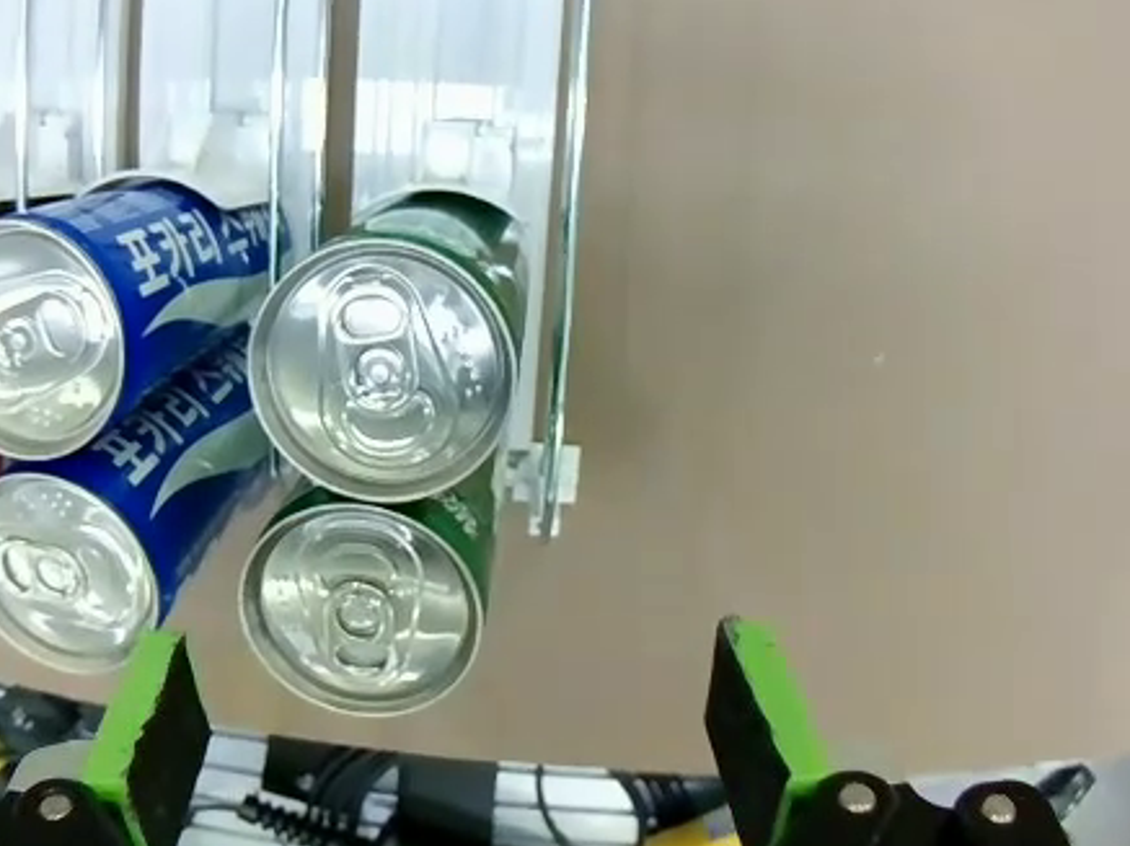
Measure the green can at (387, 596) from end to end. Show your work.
Real size ≈ 5.3 cm
Opposite edges: (241, 612), (490, 586)
Size in the image = √((490 - 241)² + (612 - 586)²) = 250 px
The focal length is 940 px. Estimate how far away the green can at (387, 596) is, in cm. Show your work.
Distance = focal length · real size / size in the image = 940 · 5.3 / 250 = 19.9 cm
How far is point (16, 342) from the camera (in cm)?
17.8
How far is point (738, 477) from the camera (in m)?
0.322
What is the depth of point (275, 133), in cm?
29.3
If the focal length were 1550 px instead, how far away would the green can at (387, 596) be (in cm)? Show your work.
Distance = focal length · real size / size in the image = 1550 · 5.3 / 250 = 32.9 cm
